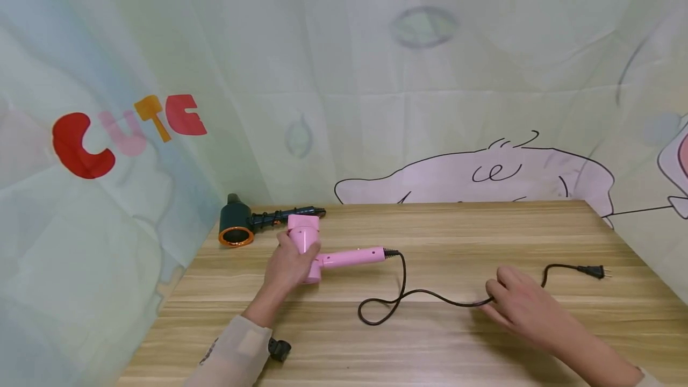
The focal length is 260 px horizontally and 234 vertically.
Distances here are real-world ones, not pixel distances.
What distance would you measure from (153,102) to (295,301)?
0.51m

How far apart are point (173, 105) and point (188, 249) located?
13.65 inches

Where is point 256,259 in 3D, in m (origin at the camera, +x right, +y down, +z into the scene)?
(-0.226, 0.168, 0.609)

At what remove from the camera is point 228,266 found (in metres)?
0.59

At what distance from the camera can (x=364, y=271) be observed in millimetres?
574

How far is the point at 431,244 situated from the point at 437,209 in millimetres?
130

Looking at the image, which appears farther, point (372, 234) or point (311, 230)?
point (372, 234)

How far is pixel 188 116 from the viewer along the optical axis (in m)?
0.56

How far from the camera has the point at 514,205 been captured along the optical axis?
27.91 inches

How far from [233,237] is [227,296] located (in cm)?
14.3

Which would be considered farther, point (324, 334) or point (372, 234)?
point (372, 234)

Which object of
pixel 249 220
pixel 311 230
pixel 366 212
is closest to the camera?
pixel 311 230

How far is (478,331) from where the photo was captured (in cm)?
46.9

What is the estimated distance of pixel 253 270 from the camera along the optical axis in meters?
0.58

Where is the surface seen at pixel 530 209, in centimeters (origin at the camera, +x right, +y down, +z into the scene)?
(46.1, 4.7, 69.0)

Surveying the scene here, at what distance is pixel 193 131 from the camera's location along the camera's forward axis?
578 mm

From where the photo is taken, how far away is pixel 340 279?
559mm

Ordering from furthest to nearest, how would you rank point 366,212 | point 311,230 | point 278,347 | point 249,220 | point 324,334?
point 366,212 > point 249,220 > point 311,230 > point 324,334 > point 278,347

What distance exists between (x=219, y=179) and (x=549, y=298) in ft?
2.37

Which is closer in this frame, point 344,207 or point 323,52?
point 323,52

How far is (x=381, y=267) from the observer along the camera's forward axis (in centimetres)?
57.7

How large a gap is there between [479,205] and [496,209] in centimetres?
4.1

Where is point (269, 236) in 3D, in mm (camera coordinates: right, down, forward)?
(-213, 119, 657)
